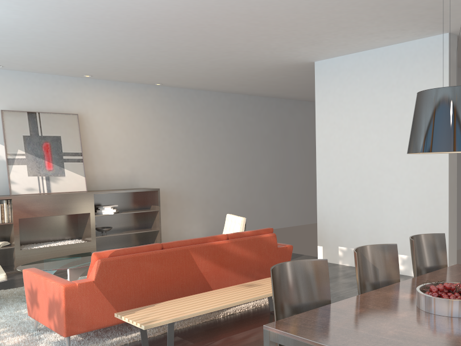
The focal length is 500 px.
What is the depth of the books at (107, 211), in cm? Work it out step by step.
Edges: (96, 211), (116, 210)
Real size ≈ 35.1 cm
Apparent size = √((116 − 96)² + (211 − 210)²) = 20 px
Distance = focal length × real size ÷ apparent size = 500 × 35.1 ÷ 20 = 877.5 cm
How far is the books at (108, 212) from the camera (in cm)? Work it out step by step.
Edges: (95, 212), (117, 211)
Real size ≈ 39.1 cm
Apparent size = √((117 − 95)² + (212 − 211)²) = 22 px
Distance = focal length × real size ÷ apparent size = 500 × 39.1 ÷ 22 = 888.6 cm
